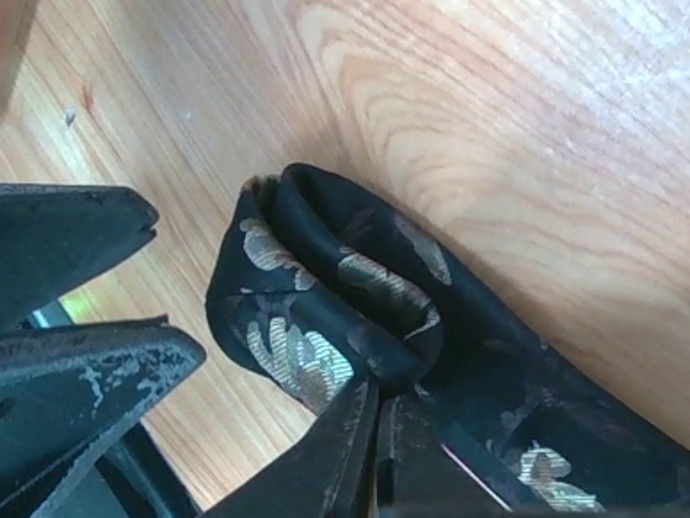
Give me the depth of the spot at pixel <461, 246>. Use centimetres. 15.8 cm
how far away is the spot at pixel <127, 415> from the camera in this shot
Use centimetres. 15.4 cm
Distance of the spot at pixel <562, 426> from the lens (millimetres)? 138 mm
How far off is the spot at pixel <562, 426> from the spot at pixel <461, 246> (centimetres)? 4.2 cm
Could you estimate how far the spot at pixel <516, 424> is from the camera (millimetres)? 141 mm
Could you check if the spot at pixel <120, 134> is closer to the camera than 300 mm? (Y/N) Y
